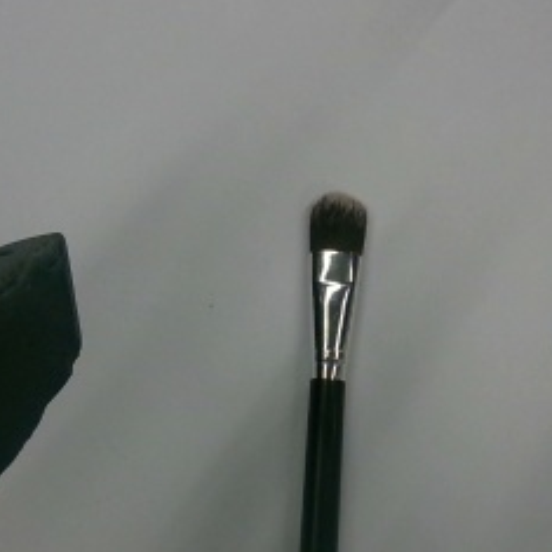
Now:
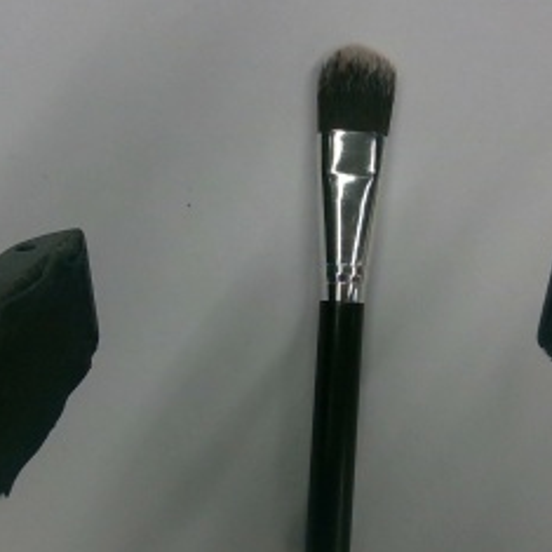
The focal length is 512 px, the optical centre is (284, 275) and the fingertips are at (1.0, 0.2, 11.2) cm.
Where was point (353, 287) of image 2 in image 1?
[336, 368]
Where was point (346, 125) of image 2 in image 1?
[331, 246]
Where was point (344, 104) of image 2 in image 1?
[329, 231]
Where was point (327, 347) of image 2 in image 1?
[315, 416]
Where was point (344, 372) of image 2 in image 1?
[329, 437]
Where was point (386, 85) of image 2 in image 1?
[360, 220]
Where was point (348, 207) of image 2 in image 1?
[333, 307]
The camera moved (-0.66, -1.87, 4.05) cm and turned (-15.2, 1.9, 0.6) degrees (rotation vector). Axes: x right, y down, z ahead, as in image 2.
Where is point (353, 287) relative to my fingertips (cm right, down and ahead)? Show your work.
In image 1: (336, 368)
Lens distortion: small
With the camera's turn undone = (336, 368) rotated by (15.2, -1.9, -0.6) degrees = (319, 231)
Shift in y = 231 - 287 = -56 px
Pixels from centre = 231 - 275 = -44 px
Depth = (focal length * move down - pixels from centre * move ahead) / shift = (512 * (-1.87) - (-44) * 4.05) / (-56) = (-957.44 - (-178.2)) / (-56) = -779.24 / (-56) = 13.9 cm
Right of the camera = (x - centre x) * depth / focal length = (353 - 284) * 13.9 / 512 = 1.9 cm
Down from the camera = (y - centre y) * depth / focal length = (287 - 275) * 13.9 / 512 = 0.3 cm
Offset = (right, down, depth) - fingertips = (1.9, 0.3, 13.9) - (1.0, 0.2, 11.2) = (0.9, 0.1, 2.7) cm
If I closed now, would that point be between the fingertips? no
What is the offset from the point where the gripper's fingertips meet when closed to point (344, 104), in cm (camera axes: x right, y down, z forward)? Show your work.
In image 1: (329, 231)
Lens distortion: small
With the camera's turn undone = (329, 231) rotated by (15.2, -1.9, -0.6) degrees = (313, 87)
Shift in x = 313 - 344 = -31 px
Pixels from centre = 313 - 284 = 29 px
Depth = (focal length * move right - pixels from centre * move ahead) / shift = (512 * (-0.66) - 29 * 4.05) / (-31) = (-337.92 - 117.45) / (-31) = -455.37 / (-31) = 14.7 cm
Right of the camera = (x - centre x) * depth / focal length = (344 - 284) * 14.7 / 512 = 1.7 cm
Down from the camera = (y - centre y) * depth / focal length = (104 - 275) * 14.7 / 512 = -4.9 cm
Offset = (right, down, depth) - fingertips = (1.7, -4.9, 14.7) - (1.0, 0.2, 11.2) = (0.7, -5.1, 3.5) cm
If I closed now, would that point be between the fingertips? no
